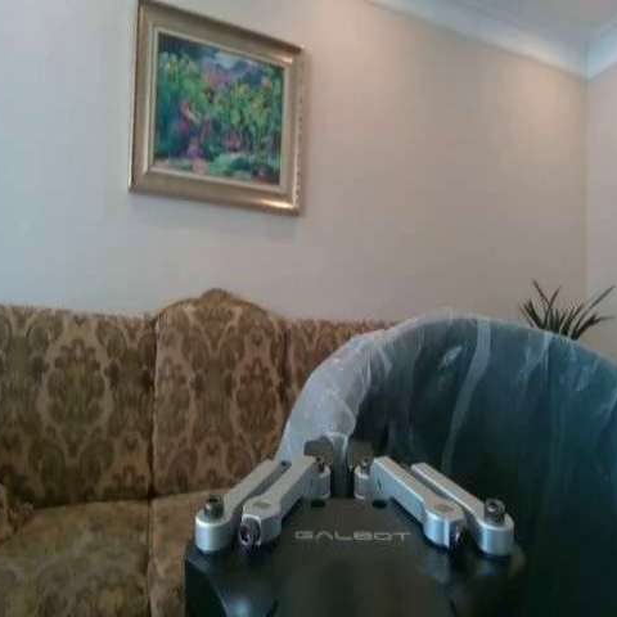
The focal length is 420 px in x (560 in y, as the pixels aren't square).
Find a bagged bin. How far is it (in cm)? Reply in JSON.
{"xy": [608, 478], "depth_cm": 25.0}
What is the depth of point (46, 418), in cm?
138.9
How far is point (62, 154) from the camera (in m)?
1.731
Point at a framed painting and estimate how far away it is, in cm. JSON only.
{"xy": [219, 86], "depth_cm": 196.8}
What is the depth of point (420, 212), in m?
2.408
